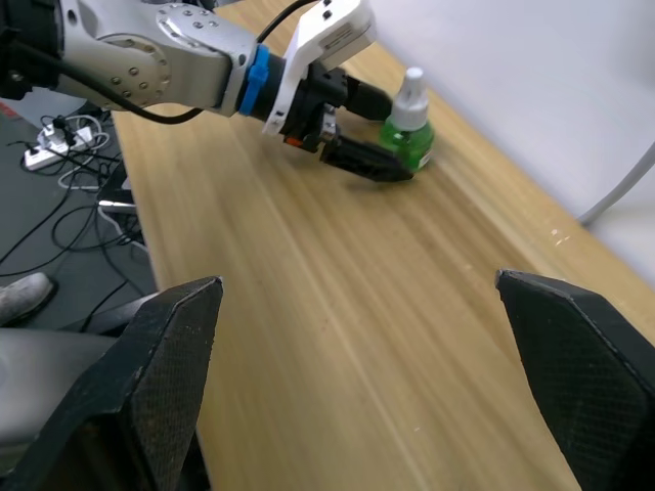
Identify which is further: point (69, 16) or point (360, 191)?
point (360, 191)

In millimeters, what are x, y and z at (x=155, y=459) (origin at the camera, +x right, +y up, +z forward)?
(-28, -34, 63)

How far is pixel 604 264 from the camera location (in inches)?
11.49

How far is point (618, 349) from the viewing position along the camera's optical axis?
0.205 feet

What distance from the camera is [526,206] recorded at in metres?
0.328

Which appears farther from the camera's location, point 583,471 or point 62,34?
point 62,34

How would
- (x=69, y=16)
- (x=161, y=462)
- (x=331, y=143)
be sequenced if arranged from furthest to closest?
(x=331, y=143), (x=69, y=16), (x=161, y=462)

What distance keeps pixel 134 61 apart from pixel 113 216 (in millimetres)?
1001

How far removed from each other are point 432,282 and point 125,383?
260mm

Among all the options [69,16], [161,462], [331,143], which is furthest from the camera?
[331,143]

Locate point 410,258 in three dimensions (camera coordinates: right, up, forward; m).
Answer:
(0.063, -0.010, 0.310)

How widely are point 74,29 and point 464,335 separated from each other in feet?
0.975

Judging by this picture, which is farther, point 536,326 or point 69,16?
point 69,16

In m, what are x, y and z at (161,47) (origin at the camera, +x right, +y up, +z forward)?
(-0.100, 0.119, 0.236)

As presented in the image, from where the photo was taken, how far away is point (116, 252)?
1047mm

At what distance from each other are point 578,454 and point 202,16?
0.297m

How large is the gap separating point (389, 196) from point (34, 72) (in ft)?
0.835

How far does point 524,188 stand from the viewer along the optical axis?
13.30 inches

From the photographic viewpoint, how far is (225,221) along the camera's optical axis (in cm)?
34.2

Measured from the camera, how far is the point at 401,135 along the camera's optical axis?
316 millimetres

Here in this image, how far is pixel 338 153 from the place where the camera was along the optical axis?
0.300m

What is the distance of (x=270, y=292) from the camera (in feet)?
0.988

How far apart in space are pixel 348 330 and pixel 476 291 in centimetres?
9.7
